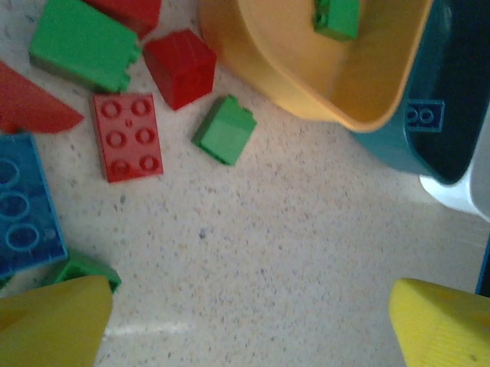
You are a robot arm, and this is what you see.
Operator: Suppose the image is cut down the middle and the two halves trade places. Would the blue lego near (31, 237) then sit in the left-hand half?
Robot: No
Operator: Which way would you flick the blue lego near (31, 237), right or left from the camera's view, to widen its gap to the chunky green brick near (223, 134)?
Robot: Left
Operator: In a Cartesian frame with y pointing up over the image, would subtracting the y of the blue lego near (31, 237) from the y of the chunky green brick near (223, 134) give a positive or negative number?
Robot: Positive
